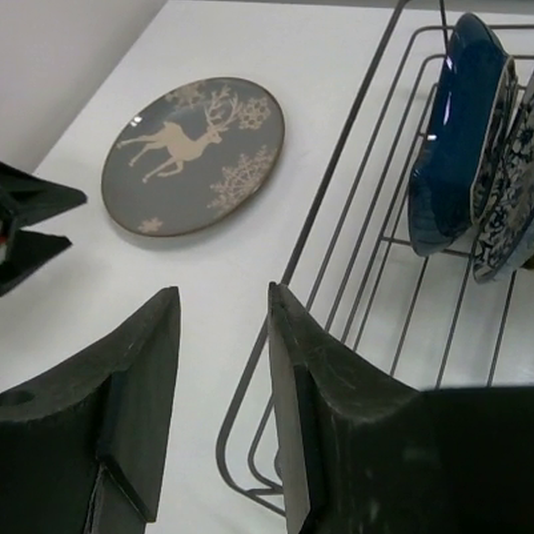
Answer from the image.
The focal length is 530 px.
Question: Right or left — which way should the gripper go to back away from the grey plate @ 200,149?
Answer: Right.

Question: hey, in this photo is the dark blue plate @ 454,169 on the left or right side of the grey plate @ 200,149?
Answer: Right.

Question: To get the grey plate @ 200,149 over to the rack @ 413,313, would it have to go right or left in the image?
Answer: Right.

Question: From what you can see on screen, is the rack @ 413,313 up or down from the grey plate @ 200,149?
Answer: Down.

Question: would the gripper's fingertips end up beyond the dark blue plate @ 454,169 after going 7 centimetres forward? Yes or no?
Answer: No.

